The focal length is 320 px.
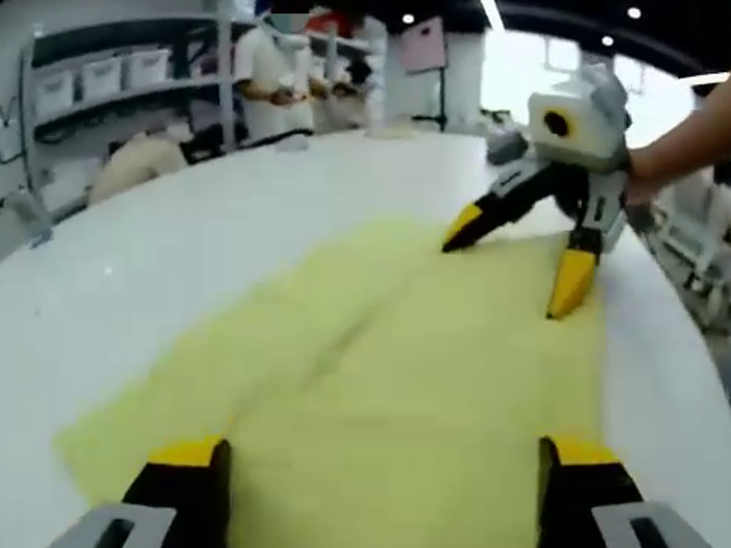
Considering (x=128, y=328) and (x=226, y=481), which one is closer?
(x=226, y=481)

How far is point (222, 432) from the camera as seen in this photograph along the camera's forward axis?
0.100 m

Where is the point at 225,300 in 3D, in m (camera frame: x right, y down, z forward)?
(-0.086, 0.015, 0.183)

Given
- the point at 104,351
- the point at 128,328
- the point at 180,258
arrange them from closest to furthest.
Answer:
the point at 104,351, the point at 128,328, the point at 180,258

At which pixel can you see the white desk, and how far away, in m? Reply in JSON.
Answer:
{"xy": [110, 288], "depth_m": 0.168}

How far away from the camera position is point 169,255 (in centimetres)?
22.6

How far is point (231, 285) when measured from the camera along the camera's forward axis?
0.200 meters

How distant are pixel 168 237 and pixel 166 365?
17.7 cm

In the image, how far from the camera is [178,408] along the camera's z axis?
0.342ft

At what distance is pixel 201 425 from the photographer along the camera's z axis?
100 mm

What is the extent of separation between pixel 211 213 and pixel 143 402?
26.9 centimetres

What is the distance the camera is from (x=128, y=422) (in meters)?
0.090

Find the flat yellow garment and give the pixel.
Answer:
(380, 392)

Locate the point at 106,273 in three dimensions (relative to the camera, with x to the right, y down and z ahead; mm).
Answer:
(-193, -6, 180)

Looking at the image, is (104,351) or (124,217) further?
(124,217)

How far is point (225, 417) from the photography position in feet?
0.347

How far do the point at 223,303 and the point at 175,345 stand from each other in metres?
0.046

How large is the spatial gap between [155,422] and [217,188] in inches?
15.84

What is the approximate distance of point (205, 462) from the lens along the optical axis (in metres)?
0.078
